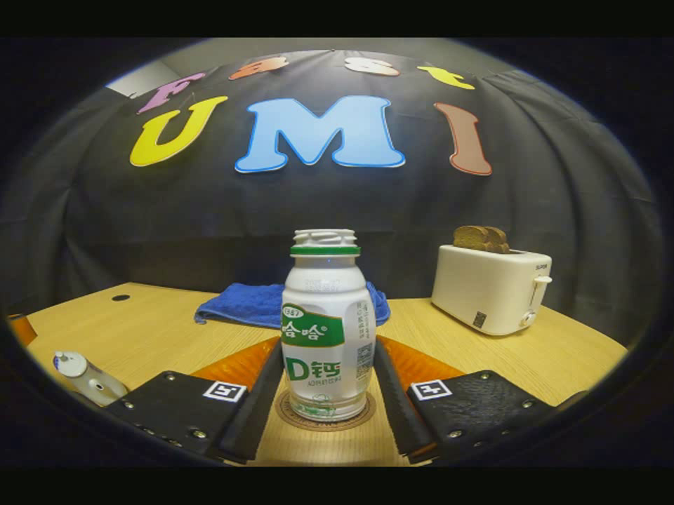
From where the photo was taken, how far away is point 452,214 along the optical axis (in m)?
0.464

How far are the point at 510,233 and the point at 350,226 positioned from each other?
41.8cm

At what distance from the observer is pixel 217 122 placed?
1.377ft

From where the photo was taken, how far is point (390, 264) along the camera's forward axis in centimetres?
47.9

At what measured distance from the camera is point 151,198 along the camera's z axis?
0.445m

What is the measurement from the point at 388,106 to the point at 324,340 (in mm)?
557

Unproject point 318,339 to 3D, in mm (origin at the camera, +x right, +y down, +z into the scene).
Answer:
(-9, 50, 111)

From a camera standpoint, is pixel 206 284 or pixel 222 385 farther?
pixel 206 284

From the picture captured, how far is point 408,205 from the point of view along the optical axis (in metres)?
0.460

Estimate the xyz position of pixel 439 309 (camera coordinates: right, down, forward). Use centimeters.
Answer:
(20.3, 12.1, 41.0)

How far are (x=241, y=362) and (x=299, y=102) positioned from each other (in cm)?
56.3

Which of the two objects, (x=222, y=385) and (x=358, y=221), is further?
(x=358, y=221)

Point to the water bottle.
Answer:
[326, 330]

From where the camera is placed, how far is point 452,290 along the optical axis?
1.203 ft

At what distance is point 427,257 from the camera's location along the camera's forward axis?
0.477m

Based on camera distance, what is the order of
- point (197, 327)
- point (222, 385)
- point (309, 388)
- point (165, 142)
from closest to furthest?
point (222, 385), point (309, 388), point (197, 327), point (165, 142)

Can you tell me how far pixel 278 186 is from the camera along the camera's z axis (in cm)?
44.8

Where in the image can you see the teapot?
[83, 375]

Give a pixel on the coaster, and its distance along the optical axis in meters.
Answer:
(325, 426), 0.129 meters

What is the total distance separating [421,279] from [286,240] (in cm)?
30.5
